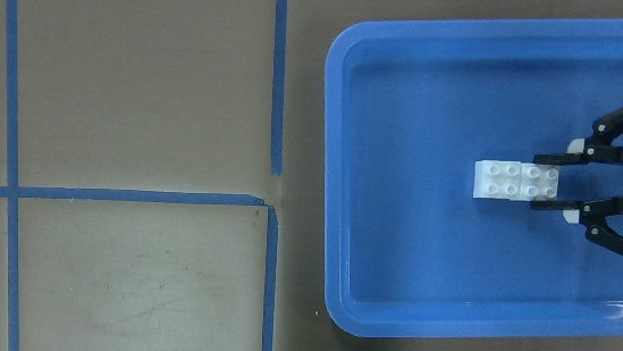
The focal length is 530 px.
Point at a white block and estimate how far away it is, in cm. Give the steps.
Pixel: (515, 181)
Endpoints: (474, 177), (556, 184)
Span in the image = √((556 - 474)² + (184 - 177)²) = 82 px
Actual span ≈ 6.8 cm
Depth = focal length × actual span / span in the image = 530 × 6.8 / 82 = 44.0 cm
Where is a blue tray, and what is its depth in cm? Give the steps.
Pixel: (430, 98)
Endpoints: (474, 22), (474, 335)
Span in the image = 335 - 22 = 313 px
Actual span ≈ 26.2 cm
Depth = focal length × actual span / span in the image = 530 × 26.2 / 313 = 44.4 cm
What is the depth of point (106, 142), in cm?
47.8
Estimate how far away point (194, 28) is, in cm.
46.5
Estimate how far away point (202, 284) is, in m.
0.490
